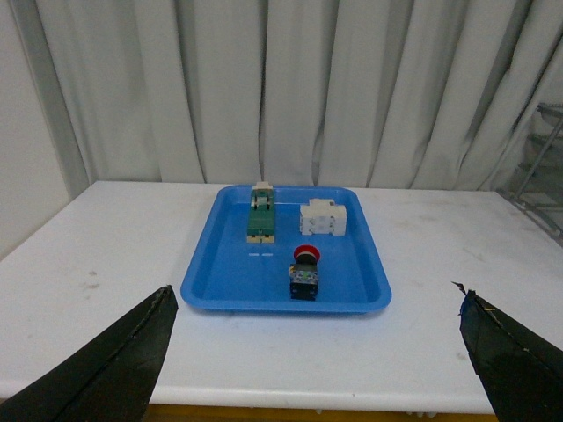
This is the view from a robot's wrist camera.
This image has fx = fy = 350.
[INFO] gripper advance to level with the button located at [303, 272] (mm): 284
